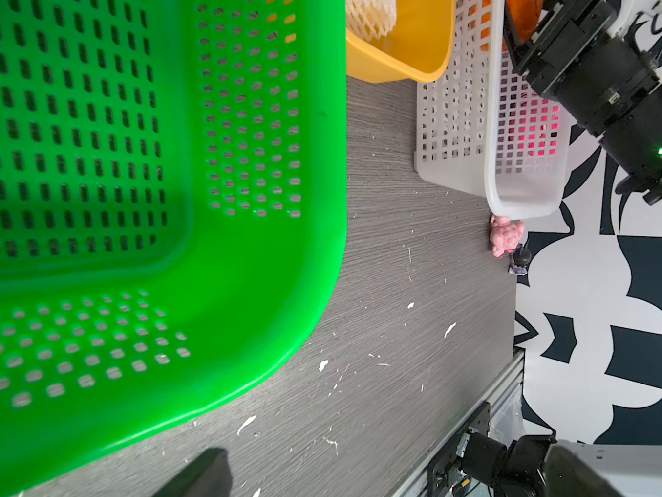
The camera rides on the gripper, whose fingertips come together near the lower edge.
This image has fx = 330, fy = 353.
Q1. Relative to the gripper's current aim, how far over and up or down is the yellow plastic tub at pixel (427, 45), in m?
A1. right by 0.040, up by 0.129

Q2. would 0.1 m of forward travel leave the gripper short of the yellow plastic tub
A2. Yes.

